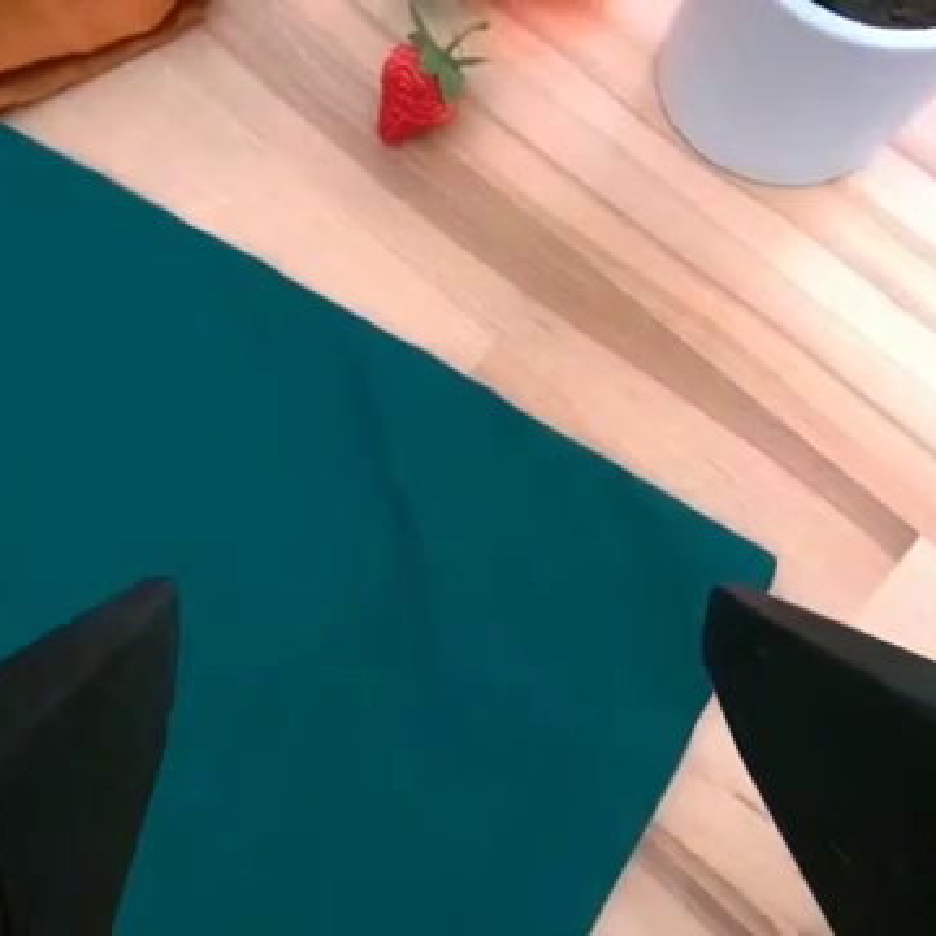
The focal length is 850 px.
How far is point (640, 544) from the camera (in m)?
0.285
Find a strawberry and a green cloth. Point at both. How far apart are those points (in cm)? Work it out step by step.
Strawberry: at (422, 79), depth ≈ 30.2 cm
Green cloth: at (24, 404), depth ≈ 30.4 cm
Offset across the image ≈ 18.4 cm
Depth offset = 30.4 - 30.2 = 0.2 cm
Total distance = sqrt(offset across the image^2 + depth offset^2) = sqrt(18.4^2 + 0.2^2) = 18.4 cm
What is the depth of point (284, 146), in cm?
32.9
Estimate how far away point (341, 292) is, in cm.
31.4
